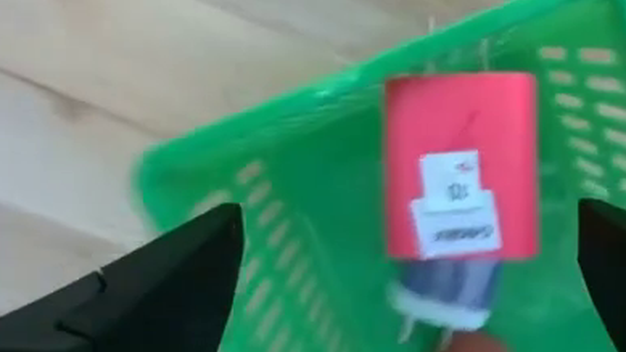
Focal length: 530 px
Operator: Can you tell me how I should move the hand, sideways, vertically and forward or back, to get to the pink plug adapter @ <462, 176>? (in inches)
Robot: 0.3 inches to the right, 0.4 inches up, 0.1 inches forward
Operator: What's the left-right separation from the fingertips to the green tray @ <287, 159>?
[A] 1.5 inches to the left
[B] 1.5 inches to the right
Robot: [A]
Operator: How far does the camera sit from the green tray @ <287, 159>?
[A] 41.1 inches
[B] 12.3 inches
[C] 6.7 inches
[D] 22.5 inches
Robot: [C]
